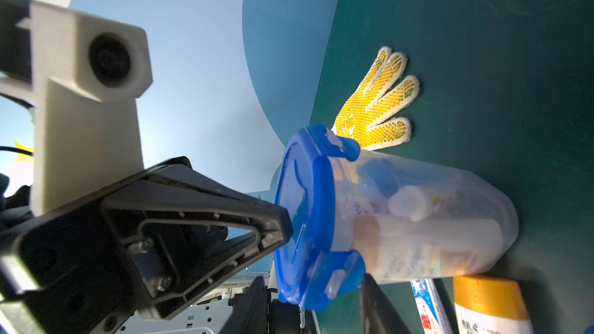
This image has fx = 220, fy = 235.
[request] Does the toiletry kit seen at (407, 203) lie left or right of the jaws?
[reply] I'd say right.
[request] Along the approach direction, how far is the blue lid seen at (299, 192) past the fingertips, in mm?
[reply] Close to 32 millimetres.
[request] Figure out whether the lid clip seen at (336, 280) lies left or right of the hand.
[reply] Going by the photo, right.
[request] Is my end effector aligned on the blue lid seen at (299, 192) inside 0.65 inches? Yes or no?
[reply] No
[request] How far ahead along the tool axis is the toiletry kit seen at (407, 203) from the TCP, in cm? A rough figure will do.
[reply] About 3 centimetres along the axis.
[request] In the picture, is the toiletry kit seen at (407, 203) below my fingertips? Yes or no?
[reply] No.
